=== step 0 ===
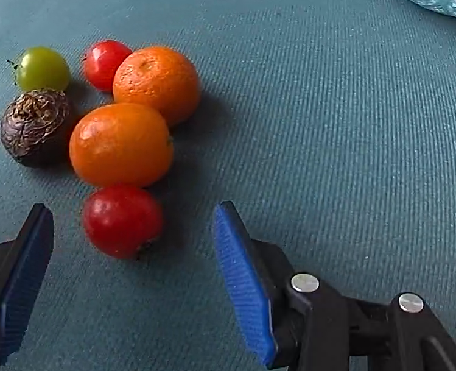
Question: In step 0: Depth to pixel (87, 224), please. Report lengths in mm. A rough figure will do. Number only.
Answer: 127

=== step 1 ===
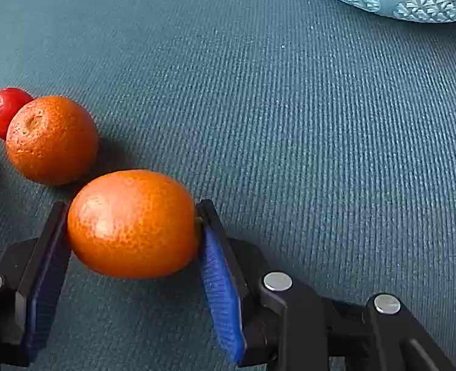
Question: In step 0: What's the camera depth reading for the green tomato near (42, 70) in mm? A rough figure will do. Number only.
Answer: 167

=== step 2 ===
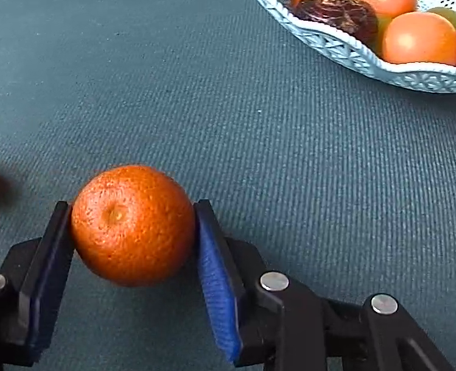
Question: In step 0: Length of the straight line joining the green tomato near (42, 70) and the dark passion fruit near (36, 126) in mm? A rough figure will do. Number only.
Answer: 39

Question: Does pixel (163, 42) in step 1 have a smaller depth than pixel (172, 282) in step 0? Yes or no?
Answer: no

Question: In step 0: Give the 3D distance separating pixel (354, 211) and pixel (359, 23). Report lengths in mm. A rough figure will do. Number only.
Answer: 129

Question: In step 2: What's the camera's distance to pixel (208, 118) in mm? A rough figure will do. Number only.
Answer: 177

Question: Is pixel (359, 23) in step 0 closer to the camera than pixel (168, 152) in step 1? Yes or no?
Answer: no

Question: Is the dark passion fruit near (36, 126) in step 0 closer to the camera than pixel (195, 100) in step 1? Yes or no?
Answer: yes

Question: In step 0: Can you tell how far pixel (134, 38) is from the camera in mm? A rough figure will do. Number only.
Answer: 210

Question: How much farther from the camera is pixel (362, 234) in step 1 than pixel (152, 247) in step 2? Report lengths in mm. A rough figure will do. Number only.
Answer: 35

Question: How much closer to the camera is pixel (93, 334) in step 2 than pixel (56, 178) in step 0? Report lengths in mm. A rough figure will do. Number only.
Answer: 37

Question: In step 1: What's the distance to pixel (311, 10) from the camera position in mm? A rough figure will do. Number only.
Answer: 207

